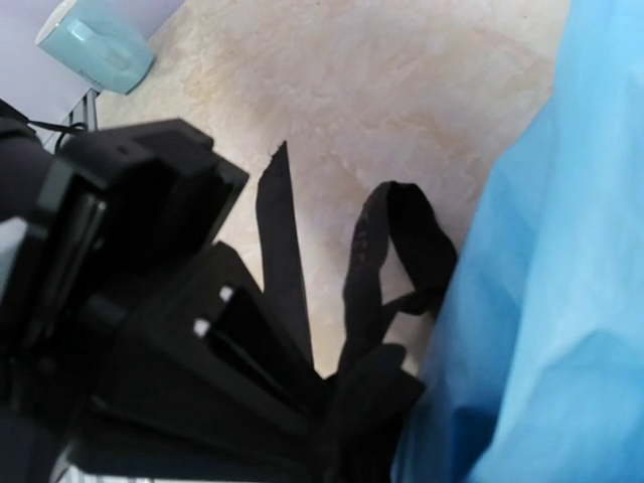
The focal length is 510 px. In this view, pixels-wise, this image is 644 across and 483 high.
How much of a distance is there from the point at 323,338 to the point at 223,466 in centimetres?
13.0

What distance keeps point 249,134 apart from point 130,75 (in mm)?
248

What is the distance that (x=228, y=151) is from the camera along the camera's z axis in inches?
14.32

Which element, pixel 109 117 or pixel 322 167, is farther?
pixel 109 117

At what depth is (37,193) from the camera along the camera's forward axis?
11.3 centimetres

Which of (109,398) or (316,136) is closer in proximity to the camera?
(109,398)

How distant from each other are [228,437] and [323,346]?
0.432ft

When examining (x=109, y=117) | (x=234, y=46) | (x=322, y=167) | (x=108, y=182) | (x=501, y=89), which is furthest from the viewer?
(x=109, y=117)

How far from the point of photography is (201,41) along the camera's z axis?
489mm

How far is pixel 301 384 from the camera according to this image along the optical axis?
0.456ft

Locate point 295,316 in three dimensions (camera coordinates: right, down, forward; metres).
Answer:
(-0.011, 0.038, 0.259)

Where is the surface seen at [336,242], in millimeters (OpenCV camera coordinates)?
(10, 0, 264)

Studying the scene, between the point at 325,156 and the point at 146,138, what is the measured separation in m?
0.20

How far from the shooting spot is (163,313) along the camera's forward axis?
102 millimetres

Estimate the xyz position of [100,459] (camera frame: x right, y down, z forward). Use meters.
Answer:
(-0.050, 0.051, 0.109)

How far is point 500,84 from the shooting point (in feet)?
0.80

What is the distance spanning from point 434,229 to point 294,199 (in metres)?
0.10

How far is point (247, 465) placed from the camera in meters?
0.12

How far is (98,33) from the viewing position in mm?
474

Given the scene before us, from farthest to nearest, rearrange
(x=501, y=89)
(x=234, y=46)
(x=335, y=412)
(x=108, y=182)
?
(x=234, y=46), (x=501, y=89), (x=335, y=412), (x=108, y=182)

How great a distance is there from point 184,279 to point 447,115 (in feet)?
0.60

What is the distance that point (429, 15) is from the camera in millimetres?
299

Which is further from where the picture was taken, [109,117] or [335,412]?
[109,117]
